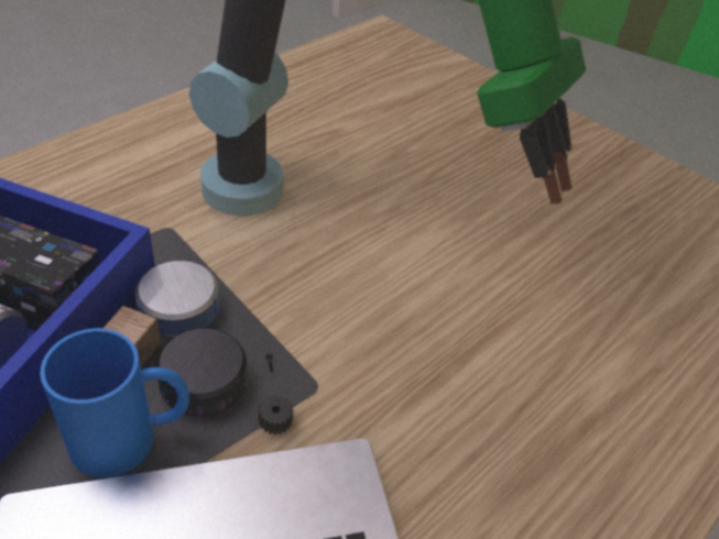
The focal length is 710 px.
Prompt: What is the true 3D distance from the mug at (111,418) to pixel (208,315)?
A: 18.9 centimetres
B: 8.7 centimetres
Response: A

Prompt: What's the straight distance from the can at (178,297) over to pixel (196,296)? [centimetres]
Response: 1.8 centimetres

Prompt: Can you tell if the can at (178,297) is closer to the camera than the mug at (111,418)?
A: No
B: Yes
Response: A

